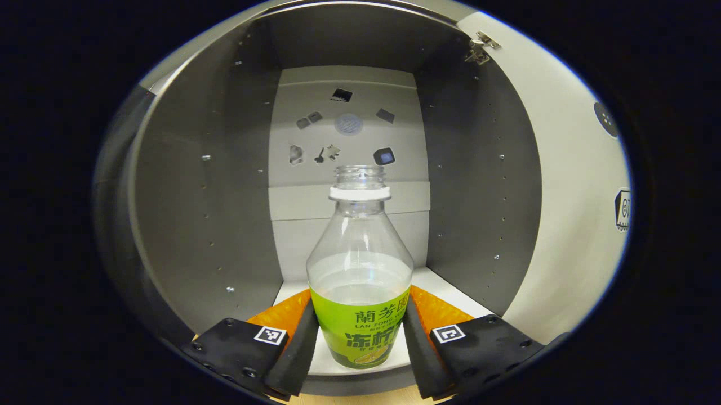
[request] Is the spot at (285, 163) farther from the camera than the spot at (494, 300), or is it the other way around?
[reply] spot at (285, 163)
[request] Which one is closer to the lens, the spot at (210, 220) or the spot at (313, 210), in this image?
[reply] spot at (210, 220)
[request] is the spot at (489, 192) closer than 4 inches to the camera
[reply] no
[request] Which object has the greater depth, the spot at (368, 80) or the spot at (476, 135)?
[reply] spot at (368, 80)
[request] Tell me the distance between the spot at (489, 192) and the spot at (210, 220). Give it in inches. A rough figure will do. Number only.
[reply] 14
